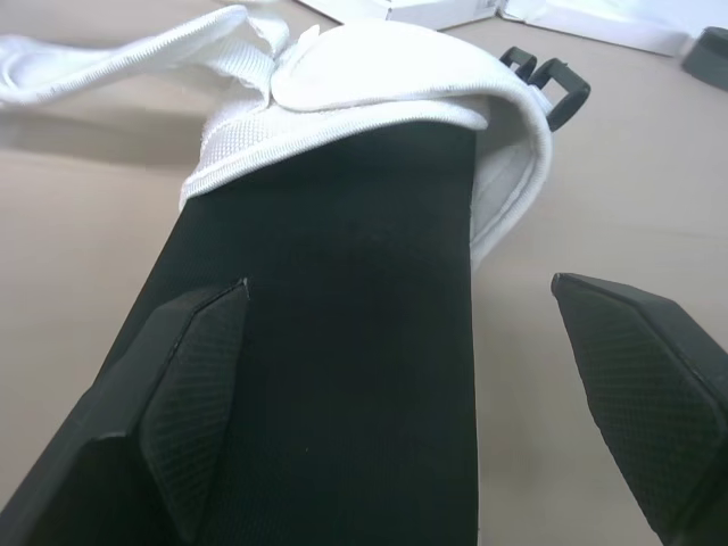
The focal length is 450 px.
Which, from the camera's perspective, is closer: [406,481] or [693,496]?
[693,496]

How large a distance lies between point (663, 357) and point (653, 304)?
0.040 ft

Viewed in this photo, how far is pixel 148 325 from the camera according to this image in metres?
0.072

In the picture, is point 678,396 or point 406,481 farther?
point 406,481

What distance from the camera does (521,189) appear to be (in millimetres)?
149

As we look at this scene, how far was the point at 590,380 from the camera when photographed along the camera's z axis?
0.291 feet

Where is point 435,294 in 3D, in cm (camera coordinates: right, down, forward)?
(1.8, 0.5, 11.5)

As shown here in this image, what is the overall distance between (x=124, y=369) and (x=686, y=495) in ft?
0.263

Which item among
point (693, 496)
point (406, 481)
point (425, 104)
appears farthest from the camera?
point (425, 104)

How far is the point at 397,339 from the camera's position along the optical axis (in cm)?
10.4

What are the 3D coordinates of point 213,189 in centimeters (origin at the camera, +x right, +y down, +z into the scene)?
(-4.4, -2.4, 13.0)

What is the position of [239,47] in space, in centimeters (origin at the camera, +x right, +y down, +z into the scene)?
(-4.3, -7.6, 14.9)

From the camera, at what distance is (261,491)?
77mm

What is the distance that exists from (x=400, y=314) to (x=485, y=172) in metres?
0.070

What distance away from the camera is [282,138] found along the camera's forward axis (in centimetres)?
12.7

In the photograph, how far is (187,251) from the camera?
0.379 feet

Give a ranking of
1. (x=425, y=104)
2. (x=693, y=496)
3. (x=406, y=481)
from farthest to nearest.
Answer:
(x=425, y=104)
(x=406, y=481)
(x=693, y=496)

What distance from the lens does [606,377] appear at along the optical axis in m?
0.080

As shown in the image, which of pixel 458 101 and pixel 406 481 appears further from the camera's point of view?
pixel 458 101

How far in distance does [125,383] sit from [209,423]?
1.8 centimetres

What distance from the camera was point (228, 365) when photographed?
0.084 m

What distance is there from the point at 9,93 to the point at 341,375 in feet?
0.600

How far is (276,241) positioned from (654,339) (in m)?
0.087
